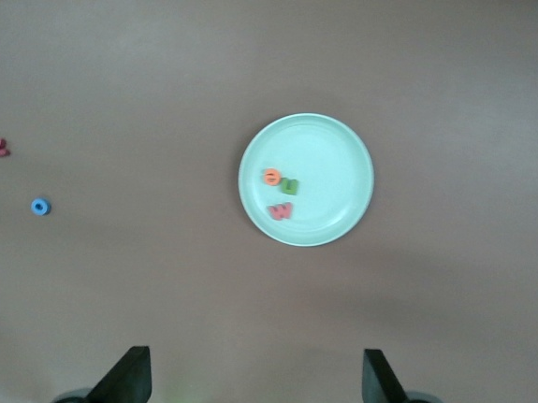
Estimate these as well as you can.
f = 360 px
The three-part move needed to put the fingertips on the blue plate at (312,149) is 2.2 inches right, 5.1 inches up and 15.8 inches forward.
